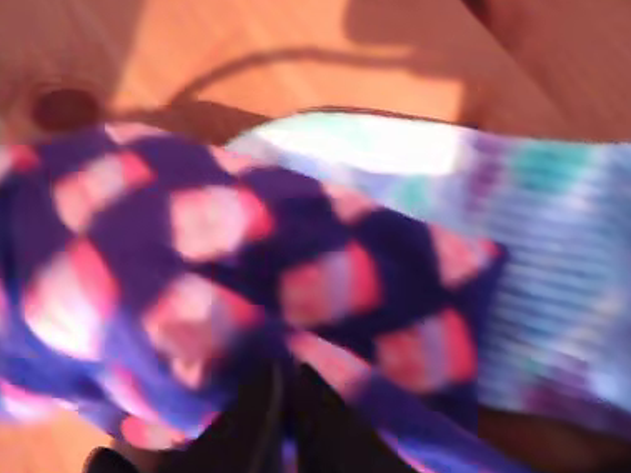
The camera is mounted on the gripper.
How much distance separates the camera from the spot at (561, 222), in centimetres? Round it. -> 19
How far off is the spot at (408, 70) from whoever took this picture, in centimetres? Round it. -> 21
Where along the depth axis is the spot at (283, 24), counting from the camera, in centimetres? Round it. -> 23
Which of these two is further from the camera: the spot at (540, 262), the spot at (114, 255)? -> spot at (540, 262)
